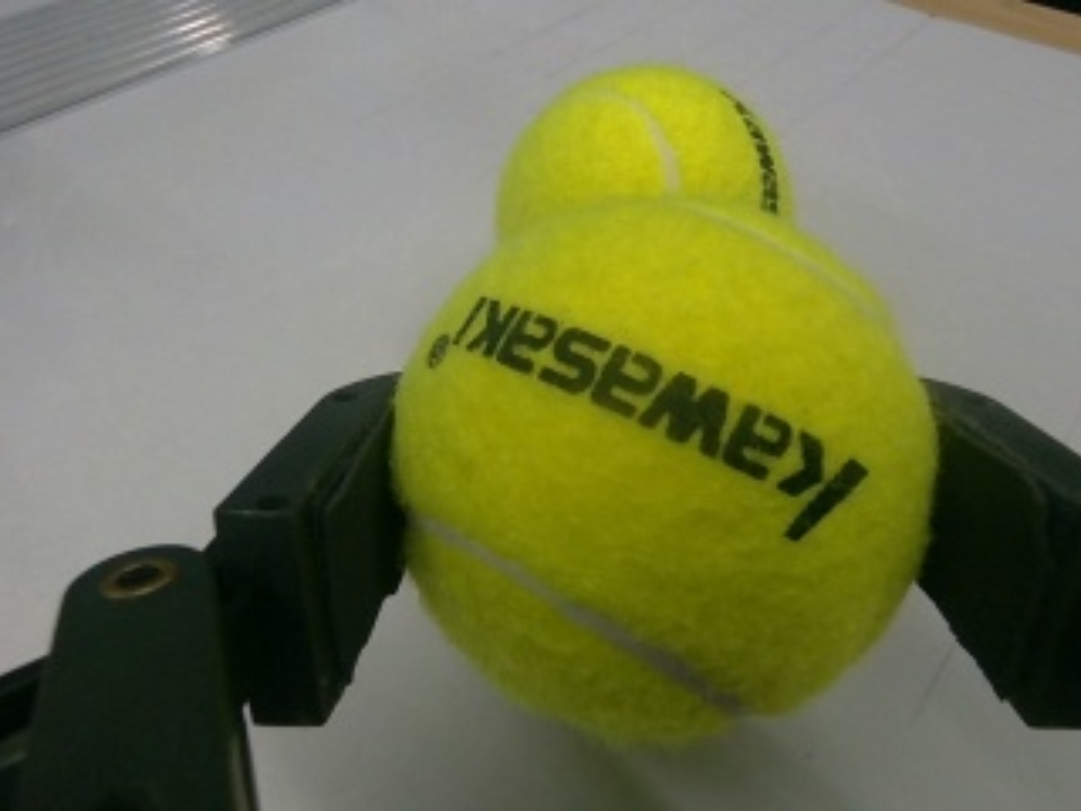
The estimated depth of the tennis ball at pixel x=663, y=434 from the camera is six centimetres.
The real width of the tennis ball at pixel x=663, y=434 is roughly five centimetres.
